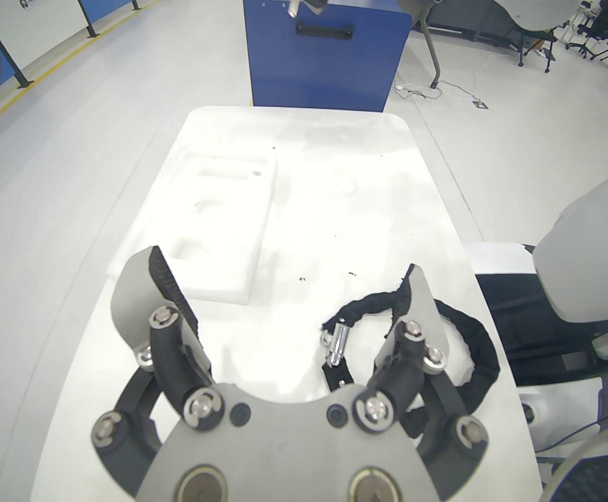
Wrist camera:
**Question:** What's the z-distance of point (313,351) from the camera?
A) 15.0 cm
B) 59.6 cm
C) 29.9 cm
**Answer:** C) 29.9 cm

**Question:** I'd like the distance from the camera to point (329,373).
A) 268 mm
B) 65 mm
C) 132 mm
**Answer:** A) 268 mm

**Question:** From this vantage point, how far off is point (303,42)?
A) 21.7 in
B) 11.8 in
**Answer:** A) 21.7 in

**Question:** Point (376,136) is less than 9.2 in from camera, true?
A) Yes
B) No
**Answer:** B) No

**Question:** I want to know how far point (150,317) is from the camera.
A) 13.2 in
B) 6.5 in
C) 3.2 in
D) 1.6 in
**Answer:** C) 3.2 in

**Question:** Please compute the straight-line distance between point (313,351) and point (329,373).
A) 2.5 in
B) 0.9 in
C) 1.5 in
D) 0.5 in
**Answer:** C) 1.5 in

